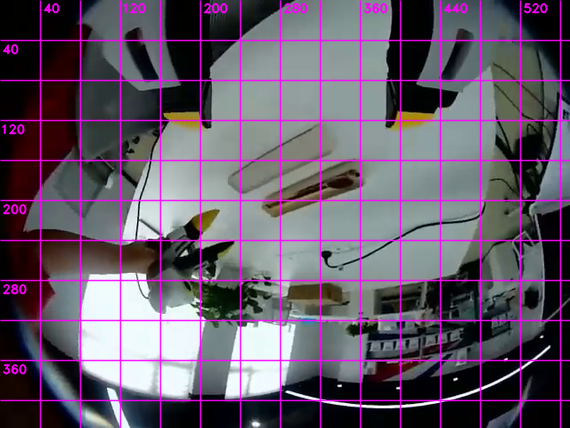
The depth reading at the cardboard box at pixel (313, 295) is 97.7 cm.
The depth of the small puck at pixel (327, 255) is 62.3 cm.
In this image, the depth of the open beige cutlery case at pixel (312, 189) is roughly 37.4 cm.
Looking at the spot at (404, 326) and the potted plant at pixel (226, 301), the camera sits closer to the potted plant at pixel (226, 301).
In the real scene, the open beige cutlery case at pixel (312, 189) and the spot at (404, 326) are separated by 560.7 cm, point to point.
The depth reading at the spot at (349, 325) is 291.5 cm.
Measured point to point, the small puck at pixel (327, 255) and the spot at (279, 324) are 296.3 cm apart.
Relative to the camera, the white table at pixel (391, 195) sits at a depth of 36.4 cm.
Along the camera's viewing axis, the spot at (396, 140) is 26.0 cm out.
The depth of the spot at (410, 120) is 8.1 cm.
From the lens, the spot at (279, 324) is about 292.9 cm away.
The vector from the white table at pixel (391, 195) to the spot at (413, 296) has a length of 502.9 cm.
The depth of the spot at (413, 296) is 376.9 cm.
